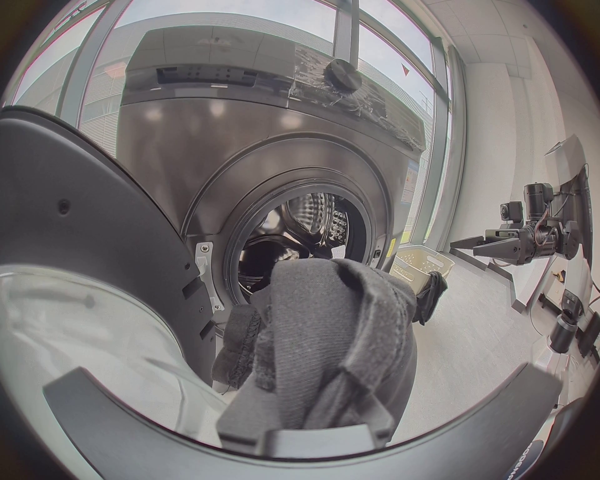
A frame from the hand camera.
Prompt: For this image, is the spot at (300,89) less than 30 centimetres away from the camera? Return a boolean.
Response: True

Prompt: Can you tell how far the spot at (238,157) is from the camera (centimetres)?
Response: Estimated at 18.6 centimetres.

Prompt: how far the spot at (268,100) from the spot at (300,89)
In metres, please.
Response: Close to 0.047 metres.

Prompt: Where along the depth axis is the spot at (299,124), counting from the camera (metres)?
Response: Its depth is about 0.198 metres.

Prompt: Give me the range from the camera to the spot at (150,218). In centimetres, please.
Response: Around 11.1 centimetres.

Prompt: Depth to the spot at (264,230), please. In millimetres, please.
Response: Estimated at 546 millimetres.

